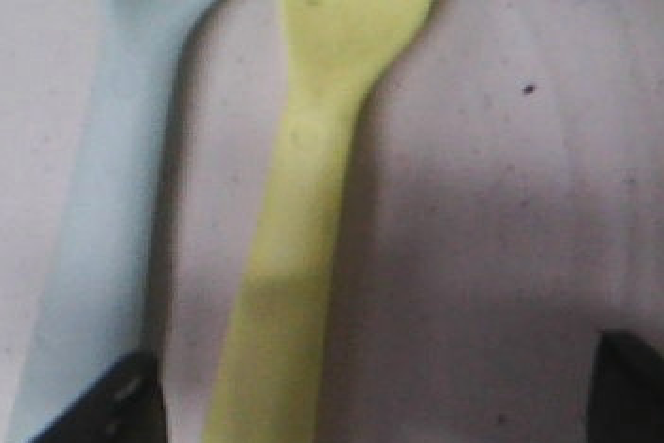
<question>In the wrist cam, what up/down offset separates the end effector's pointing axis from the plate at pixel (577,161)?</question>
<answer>Up 19 mm</answer>
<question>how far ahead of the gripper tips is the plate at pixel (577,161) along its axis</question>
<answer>Around 40 mm</answer>
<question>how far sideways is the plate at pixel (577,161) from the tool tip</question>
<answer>Right 29 mm</answer>
